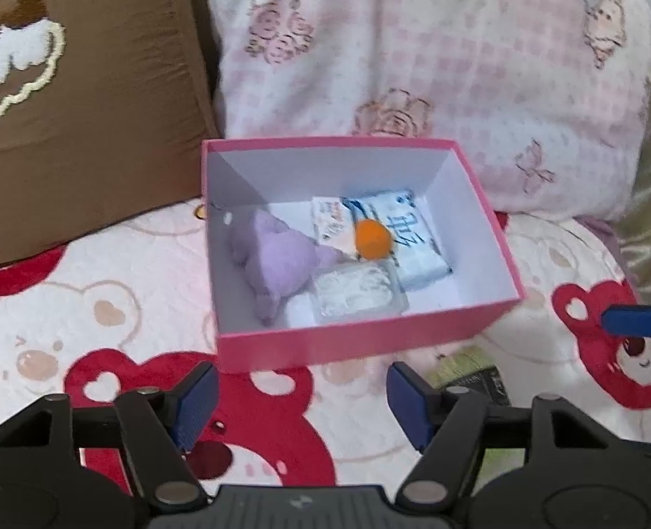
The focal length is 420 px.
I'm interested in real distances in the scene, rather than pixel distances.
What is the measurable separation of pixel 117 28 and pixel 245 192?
0.748 ft

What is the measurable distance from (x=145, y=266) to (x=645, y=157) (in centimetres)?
97.8

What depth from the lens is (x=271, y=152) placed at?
1.364 feet

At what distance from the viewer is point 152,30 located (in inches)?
12.99

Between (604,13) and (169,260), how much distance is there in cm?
63.3

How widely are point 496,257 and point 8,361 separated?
51.3 cm

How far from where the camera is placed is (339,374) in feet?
1.330

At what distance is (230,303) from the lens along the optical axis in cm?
41.9

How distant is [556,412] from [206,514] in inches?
3.04

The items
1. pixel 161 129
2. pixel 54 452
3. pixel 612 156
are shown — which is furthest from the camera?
pixel 612 156

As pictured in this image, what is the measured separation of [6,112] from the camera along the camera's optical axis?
0.307 m

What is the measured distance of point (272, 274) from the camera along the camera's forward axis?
408 mm

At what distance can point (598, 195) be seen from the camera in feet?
1.736

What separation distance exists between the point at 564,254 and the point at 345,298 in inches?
13.68

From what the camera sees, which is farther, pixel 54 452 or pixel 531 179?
pixel 531 179

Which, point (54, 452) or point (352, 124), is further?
point (352, 124)

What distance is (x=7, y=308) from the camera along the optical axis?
0.362 m

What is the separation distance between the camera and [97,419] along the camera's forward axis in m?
0.084

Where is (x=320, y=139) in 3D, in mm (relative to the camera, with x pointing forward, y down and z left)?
(414, -127, 4)

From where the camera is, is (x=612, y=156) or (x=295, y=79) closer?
(x=295, y=79)

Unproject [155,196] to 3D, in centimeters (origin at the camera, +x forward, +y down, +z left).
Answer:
(43.7, -7.6, 18.7)

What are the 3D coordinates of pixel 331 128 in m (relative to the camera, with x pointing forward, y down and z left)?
(0.452, -0.151, -0.007)

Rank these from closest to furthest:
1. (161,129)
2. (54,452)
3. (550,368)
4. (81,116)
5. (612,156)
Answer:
(54,452) → (81,116) → (161,129) → (550,368) → (612,156)
